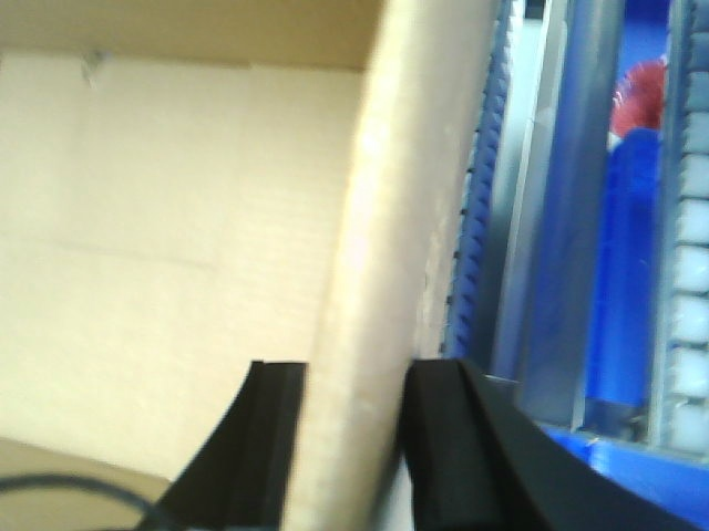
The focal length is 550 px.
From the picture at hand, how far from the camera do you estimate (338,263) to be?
0.263ft

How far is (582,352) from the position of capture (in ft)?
1.121

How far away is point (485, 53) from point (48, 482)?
30.2cm

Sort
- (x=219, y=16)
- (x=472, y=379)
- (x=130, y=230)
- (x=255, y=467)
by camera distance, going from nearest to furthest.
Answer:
(x=255, y=467) < (x=472, y=379) < (x=219, y=16) < (x=130, y=230)

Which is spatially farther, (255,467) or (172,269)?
(172,269)

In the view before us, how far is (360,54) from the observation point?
12.00 inches

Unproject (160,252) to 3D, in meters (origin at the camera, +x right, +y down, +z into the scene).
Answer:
(-0.118, 0.003, 0.335)

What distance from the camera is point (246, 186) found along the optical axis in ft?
1.076

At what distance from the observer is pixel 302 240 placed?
313 mm

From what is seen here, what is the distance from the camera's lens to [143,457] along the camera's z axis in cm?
31.3

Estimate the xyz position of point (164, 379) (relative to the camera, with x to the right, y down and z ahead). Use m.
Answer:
(-0.109, 0.076, 0.319)

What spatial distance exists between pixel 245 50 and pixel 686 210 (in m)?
0.327

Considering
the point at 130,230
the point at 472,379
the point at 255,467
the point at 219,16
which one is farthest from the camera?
the point at 130,230

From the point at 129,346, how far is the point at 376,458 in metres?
0.275

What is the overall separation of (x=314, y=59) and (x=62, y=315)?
0.220 meters

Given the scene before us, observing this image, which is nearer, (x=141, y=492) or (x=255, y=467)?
(x=255, y=467)

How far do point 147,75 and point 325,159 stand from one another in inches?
5.26

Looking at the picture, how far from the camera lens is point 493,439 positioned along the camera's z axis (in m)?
0.086

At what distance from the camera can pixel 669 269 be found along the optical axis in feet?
1.318

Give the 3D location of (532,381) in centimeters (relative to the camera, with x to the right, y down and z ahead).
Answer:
(11.3, 8.5, 35.2)

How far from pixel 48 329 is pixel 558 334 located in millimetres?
318

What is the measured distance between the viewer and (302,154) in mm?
323

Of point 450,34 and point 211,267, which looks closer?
point 450,34
